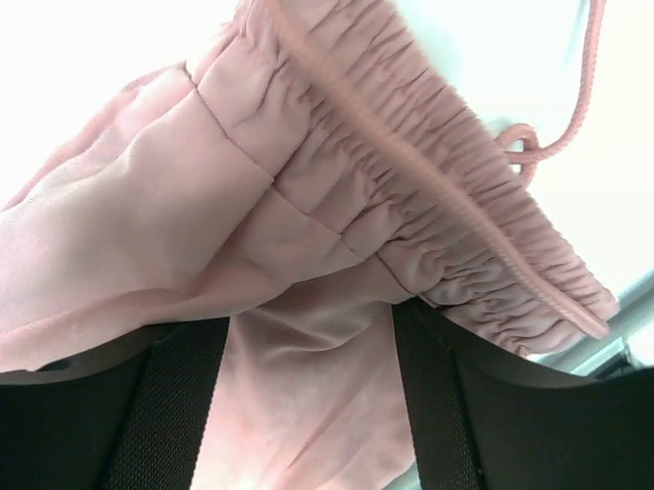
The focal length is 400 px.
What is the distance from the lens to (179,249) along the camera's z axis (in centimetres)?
10.6

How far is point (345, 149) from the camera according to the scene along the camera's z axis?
10.0cm

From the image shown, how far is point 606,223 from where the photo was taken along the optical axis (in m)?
0.18

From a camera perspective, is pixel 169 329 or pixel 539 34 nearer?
pixel 169 329

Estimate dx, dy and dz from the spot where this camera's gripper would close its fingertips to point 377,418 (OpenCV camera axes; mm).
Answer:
(26, 48, 4)

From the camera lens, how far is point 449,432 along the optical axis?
0.08m

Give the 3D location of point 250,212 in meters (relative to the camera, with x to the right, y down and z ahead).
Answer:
(-0.020, -0.010, 0.107)

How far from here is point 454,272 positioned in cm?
11.6

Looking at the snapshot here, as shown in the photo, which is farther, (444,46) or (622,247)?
(622,247)

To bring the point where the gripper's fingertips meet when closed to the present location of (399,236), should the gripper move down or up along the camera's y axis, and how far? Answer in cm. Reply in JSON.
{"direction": "up", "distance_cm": 2.1}

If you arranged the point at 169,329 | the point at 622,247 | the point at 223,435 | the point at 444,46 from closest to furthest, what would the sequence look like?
the point at 169,329 → the point at 444,46 → the point at 223,435 → the point at 622,247

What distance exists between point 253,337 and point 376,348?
44 mm

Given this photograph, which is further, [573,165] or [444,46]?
[573,165]

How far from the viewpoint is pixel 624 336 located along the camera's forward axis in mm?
242

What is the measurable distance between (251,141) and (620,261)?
0.20 metres

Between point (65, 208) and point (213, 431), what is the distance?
0.10 metres

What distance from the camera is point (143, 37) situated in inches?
4.14

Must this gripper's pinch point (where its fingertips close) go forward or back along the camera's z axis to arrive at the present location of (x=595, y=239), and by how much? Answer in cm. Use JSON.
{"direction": "forward", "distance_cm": 3.6}

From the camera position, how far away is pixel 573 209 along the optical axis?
172mm

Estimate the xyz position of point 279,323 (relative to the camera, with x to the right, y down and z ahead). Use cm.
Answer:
(-1.5, 2.3, 12.9)

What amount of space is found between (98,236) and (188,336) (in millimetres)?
36

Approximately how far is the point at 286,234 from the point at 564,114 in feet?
0.38

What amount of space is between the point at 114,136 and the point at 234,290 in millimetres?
54

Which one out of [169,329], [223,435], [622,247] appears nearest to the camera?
[169,329]

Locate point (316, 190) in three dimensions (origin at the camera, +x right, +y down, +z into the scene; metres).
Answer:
(-0.003, -0.016, 0.103)

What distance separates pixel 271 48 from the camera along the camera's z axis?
0.297ft

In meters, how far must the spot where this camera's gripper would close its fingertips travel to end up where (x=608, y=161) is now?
0.13
